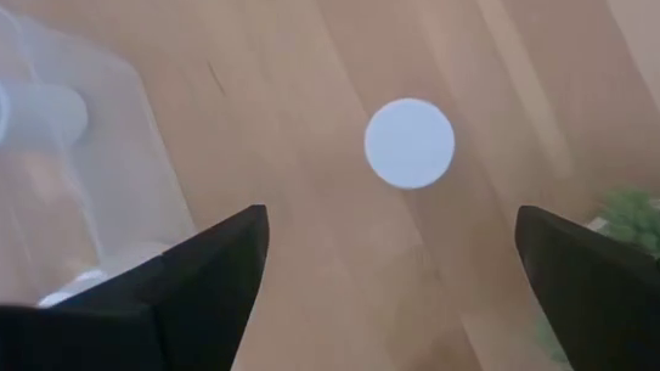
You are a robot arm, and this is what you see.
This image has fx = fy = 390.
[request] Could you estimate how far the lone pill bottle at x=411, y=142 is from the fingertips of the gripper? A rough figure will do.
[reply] Roughly 5 cm.
